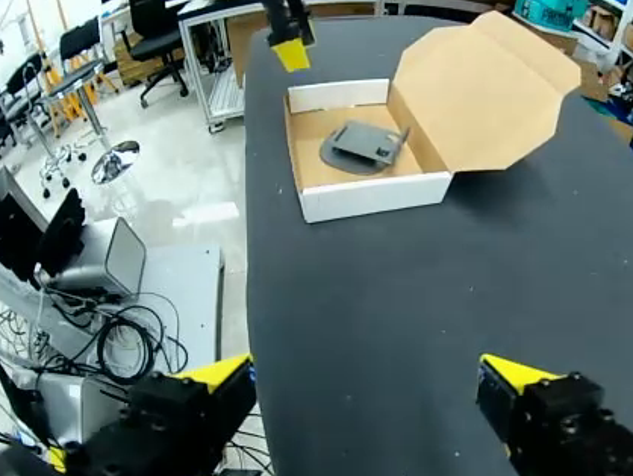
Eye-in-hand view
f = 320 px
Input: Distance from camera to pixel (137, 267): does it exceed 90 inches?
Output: no
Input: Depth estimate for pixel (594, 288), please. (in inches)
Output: 9.3
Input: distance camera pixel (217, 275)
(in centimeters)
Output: 105.4
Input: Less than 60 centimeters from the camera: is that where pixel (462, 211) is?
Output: yes
